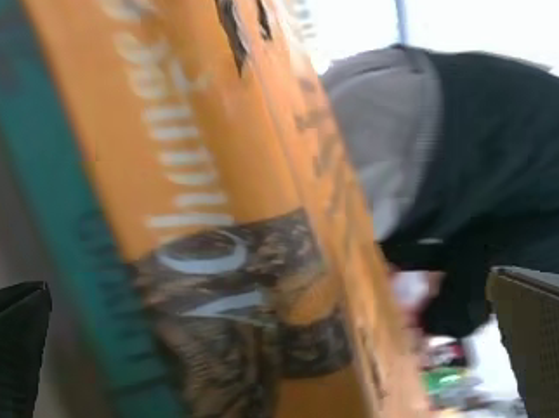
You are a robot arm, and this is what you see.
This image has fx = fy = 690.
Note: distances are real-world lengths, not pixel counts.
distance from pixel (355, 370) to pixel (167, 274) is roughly 2.9 centimetres
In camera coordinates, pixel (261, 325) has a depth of 9.3 centimetres.
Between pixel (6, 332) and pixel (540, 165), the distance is 92.5 centimetres.
